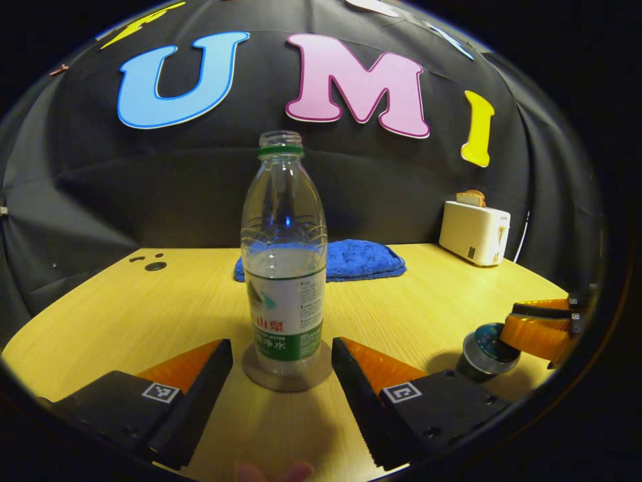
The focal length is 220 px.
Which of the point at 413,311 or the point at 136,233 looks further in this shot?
the point at 136,233

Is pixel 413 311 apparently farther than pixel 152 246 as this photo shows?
No

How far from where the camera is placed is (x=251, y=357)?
0.186 m

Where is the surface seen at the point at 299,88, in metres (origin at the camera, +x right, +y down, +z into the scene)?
(-0.025, -0.352, 0.333)

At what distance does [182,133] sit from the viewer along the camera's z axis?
1.055ft

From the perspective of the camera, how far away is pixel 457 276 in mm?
418

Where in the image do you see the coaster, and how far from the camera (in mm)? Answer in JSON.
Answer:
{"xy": [287, 375], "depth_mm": 164}

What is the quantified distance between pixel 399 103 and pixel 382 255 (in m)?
0.408

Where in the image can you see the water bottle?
(283, 268)

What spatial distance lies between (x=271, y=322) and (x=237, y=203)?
1.229 feet

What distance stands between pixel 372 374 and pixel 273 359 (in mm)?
96

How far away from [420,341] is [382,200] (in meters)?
0.387

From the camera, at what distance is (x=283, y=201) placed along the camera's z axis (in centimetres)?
12.9

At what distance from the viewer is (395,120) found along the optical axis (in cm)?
40.8

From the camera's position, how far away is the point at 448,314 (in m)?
0.279

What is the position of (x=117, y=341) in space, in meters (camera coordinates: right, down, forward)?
(-0.249, 0.147, 0.149)

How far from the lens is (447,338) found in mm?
225

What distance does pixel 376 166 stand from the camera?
0.467 meters

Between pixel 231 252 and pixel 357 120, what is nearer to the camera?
pixel 357 120

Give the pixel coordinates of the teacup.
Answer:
[482, 353]
